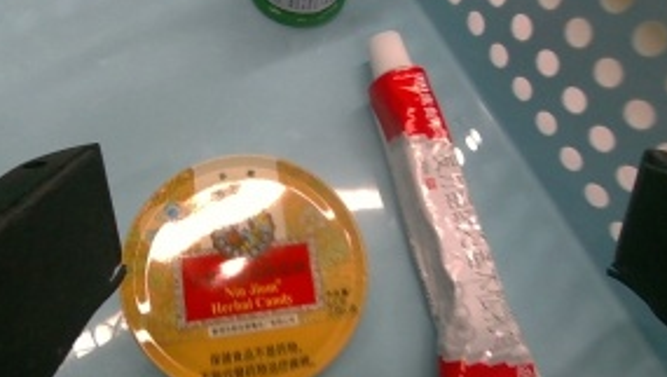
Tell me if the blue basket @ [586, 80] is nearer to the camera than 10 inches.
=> yes
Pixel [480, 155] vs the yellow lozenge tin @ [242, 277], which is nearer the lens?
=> the yellow lozenge tin @ [242, 277]
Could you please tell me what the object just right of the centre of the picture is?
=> A crumpled squeeze tube
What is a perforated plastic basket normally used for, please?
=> It is normally used for holding, storing or carrying items.
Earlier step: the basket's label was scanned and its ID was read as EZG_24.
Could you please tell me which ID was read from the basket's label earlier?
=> The ID read from the basket's label was EZG_24.
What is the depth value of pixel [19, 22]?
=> roughly 7.3 inches
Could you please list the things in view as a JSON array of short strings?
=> ["round yellow herbal candy tin", "red and silver tube with a white cap", "green round object at the top edge", "light blue basket with round holes", "black gripper fingers"]
